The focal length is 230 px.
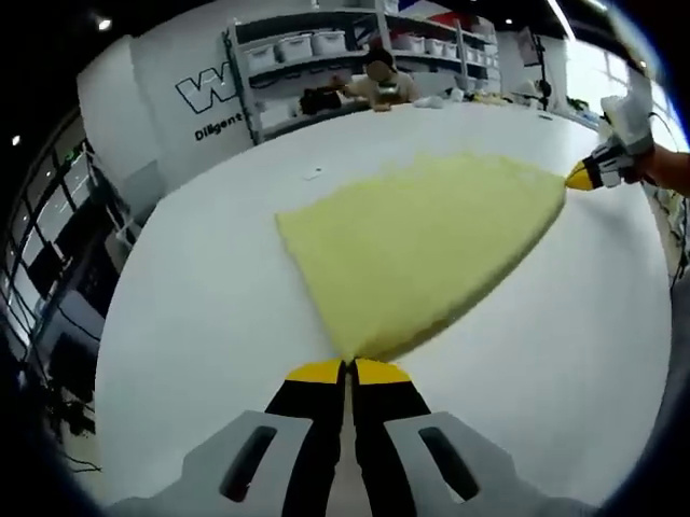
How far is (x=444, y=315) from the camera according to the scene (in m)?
0.134

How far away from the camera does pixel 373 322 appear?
0.138 metres

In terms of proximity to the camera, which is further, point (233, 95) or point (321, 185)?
point (233, 95)

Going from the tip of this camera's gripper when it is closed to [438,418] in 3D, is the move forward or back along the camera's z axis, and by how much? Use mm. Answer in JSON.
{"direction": "back", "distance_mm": 68}

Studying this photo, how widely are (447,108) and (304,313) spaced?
1037 millimetres

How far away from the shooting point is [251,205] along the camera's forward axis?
13.22 inches

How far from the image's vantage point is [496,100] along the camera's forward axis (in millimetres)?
928

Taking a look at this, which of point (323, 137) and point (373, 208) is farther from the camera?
point (323, 137)

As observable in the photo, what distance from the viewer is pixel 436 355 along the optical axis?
0.121 metres

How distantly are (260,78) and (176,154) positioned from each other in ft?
3.706

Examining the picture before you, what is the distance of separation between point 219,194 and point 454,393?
0.527 metres

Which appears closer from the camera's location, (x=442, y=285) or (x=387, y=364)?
(x=387, y=364)

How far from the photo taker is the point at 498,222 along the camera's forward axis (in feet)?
0.595

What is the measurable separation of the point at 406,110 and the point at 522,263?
2.901ft

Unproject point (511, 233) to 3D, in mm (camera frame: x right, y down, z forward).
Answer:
(147, -24, 170)

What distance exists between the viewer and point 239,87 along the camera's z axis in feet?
5.361

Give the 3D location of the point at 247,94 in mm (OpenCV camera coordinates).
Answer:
(-807, -1302, 1325)

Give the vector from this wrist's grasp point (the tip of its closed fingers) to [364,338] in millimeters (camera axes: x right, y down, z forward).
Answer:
(12, -3, 6)

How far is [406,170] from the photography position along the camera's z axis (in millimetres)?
297

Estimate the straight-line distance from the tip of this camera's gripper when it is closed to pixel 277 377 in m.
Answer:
0.053

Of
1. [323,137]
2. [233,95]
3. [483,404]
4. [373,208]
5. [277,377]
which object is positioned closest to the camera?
[483,404]

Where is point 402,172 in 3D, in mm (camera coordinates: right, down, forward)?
(72, -118, 292)

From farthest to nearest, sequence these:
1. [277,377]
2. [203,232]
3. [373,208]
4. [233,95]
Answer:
1. [233,95]
2. [203,232]
3. [373,208]
4. [277,377]

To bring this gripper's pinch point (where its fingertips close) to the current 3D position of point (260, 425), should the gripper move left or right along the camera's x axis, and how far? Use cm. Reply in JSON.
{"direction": "left", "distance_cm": 2.5}

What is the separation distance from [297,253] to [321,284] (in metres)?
0.053

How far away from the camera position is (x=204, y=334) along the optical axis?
16.6 cm

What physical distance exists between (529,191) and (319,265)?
26.4 cm
